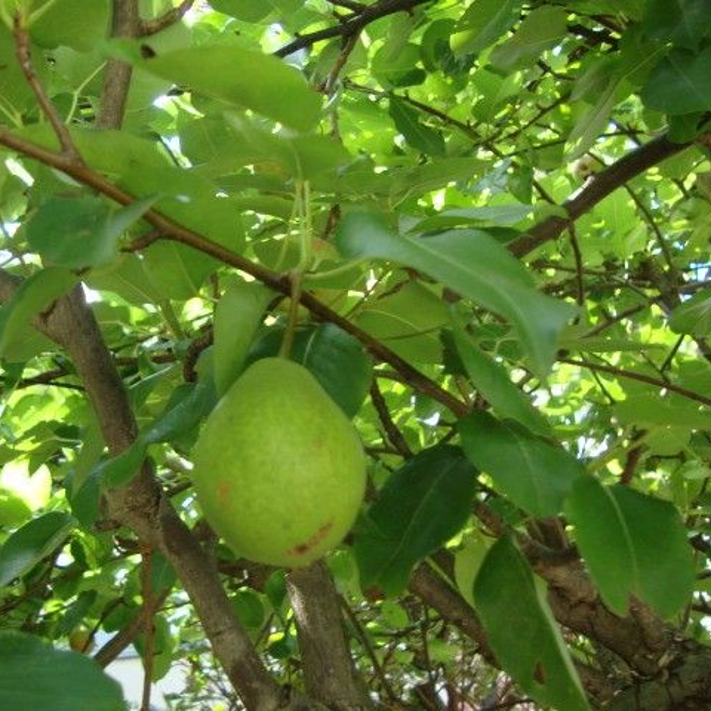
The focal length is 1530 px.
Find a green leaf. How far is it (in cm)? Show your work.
Position in the image: (468, 277)
Opposite edges: (347, 215), (563, 325)
Apparent size = sqrt((563 - 347)**2 + (325 - 215)**2) = 242 px
True size ~ 8.0 cm
Distance = focal length * true size / apparent size = 1530 * 8.0 / 242 = 50.6 cm
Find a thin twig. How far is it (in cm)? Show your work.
Position in the image: (40, 91)
Opposite edges: (15, 15), (73, 162)
Apparent size = sqrt((73 - 15)**2 + (162 - 15)**2) = 158 px
True size ~ 5.5 cm
Distance = focal length * true size / apparent size = 1530 * 5.5 / 158 = 53.3 cm
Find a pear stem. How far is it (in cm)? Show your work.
Position in the image: (291, 316)
Opposite edges: (285, 357), (298, 271)
Apparent size = sqrt((298 - 285)**2 + (357 - 271)**2) = 87 px
True size ~ 3.4 cm
Distance = focal length * true size / apparent size = 1530 * 3.4 / 87 = 59.8 cm
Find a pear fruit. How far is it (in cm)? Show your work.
Position in the image: (279, 467)
Opposite edges: (267, 359), (291, 566)
Apparent size = sqrt((291 - 267)**2 + (566 - 359)**2) = 208 px
True size ~ 7.6 cm
Distance = focal length * true size / apparent size = 1530 * 7.6 / 208 = 55.9 cm
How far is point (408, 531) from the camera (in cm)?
65.2
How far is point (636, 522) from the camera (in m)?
0.621
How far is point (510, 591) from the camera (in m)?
0.657
